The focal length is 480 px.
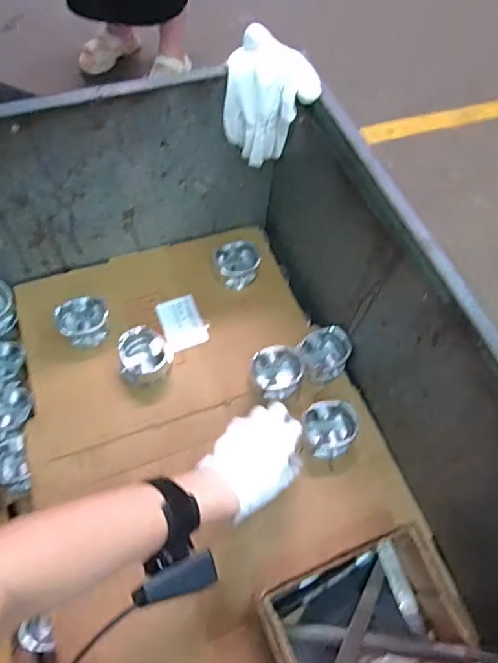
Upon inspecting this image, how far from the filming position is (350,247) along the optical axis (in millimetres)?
631

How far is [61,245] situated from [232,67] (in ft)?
1.247

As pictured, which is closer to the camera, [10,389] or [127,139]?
[127,139]

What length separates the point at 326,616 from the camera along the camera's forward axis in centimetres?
58.1

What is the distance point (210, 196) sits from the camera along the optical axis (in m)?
0.793

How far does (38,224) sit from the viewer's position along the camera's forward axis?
0.708m

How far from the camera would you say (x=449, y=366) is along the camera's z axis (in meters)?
0.512

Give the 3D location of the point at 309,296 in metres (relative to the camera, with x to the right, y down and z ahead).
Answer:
(0.101, -0.059, 0.809)

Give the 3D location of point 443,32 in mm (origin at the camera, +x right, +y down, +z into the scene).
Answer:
(635, -973, 1549)

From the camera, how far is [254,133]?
66.7cm

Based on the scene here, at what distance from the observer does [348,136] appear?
0.566 m

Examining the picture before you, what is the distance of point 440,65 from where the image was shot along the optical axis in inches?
63.58

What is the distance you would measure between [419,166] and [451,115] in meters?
0.231

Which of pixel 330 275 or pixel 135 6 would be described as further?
pixel 135 6

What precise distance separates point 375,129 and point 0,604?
172.0cm

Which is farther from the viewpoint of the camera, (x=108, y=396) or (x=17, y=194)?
(x=108, y=396)

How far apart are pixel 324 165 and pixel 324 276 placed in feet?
0.578

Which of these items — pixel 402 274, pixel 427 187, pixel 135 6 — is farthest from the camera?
pixel 427 187

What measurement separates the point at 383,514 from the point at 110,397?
1.367ft

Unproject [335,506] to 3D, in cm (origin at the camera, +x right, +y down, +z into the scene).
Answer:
(11.9, 23.9, 67.3)

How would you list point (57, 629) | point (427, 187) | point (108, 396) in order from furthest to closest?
point (427, 187) > point (108, 396) > point (57, 629)

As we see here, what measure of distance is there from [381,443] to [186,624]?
34.4cm

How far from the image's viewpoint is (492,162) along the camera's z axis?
1.568m
